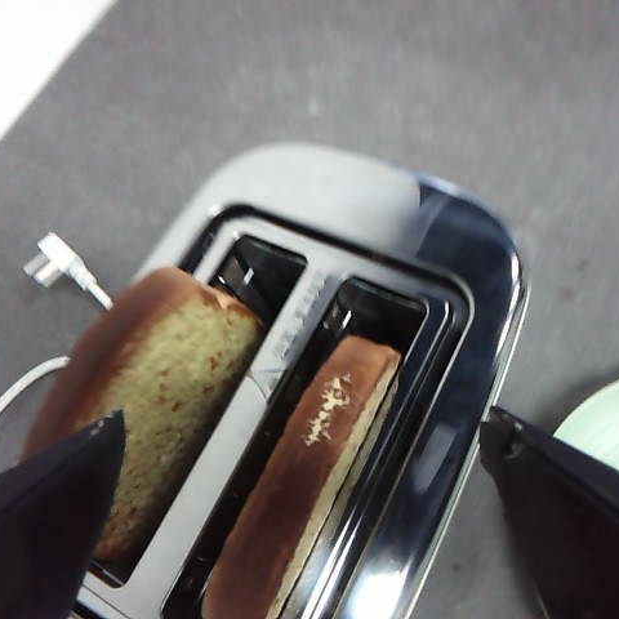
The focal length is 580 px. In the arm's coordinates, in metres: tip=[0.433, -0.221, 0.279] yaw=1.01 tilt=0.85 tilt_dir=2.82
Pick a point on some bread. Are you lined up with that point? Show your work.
Bread: pixel (172, 382)
Going straight down, the gripper lands at: (338, 460)
Gap right in the image: about -0.067 m
Gap up in the image: about 0.037 m
Image right, in the arm's axes = (cos(yaw), sin(yaw)) = (cos(1.01), sin(1.01)) = (0.532, 0.847)
Image up, in the arm's axes = (-sin(yaw), cos(yaw)) = (-0.847, 0.532)
Move = gap right * image right + gap up * image up = -0.067 * (0.532, 0.847) + 0.037 * (-0.847, 0.532) = (-0.067, -0.037) m
New position = tip + move = (0.433, -0.221) + (-0.067, -0.037) = (0.366, -0.258) m
Length of the move = sqrt((-0.067)^2 + (-0.037)^2) = 0.077 m
Lined up (within 0.02 m)? 0.077 >= 0.02, so no
